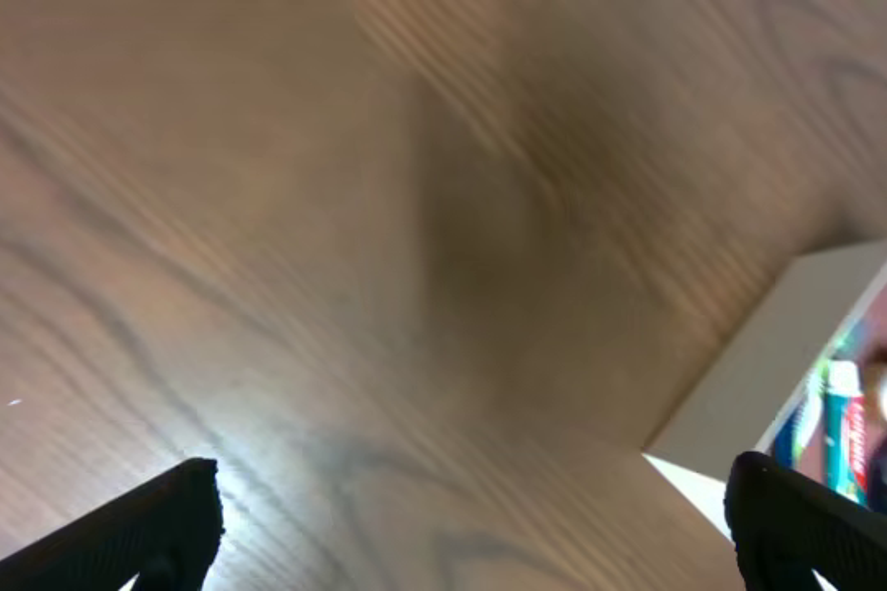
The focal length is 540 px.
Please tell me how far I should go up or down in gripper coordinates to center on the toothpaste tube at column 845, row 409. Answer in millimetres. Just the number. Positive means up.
-163
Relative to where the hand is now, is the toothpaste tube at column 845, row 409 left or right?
right
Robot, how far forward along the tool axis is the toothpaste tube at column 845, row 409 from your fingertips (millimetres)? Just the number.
229
